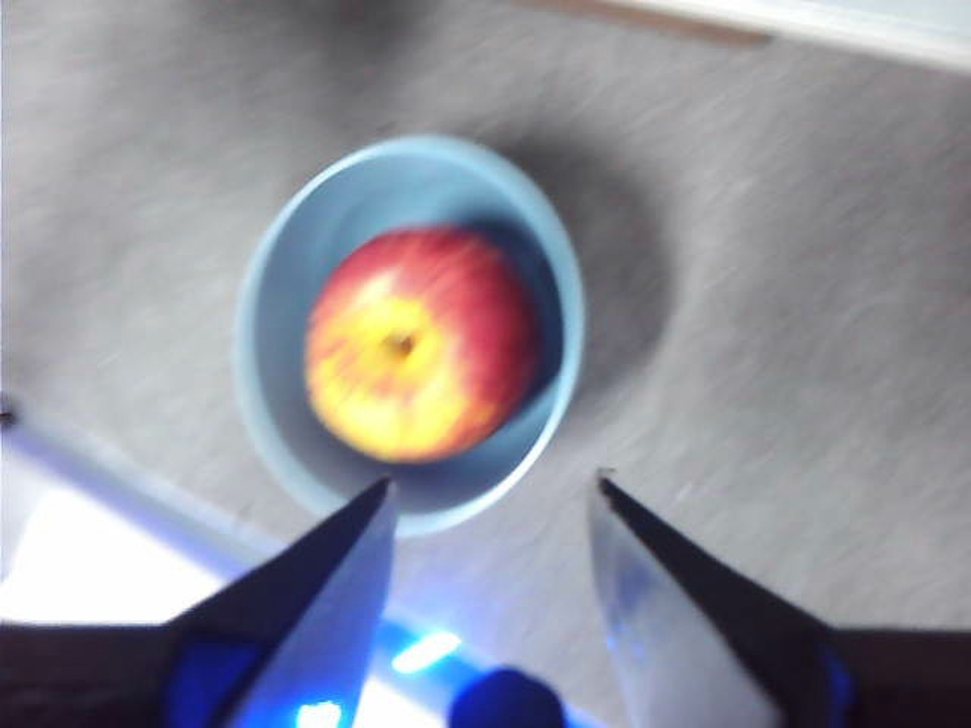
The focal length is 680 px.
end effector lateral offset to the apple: Left 2 centimeters
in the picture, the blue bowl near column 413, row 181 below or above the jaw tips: Above
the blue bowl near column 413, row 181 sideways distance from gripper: Left 3 centimeters
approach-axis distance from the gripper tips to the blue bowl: 12 centimeters
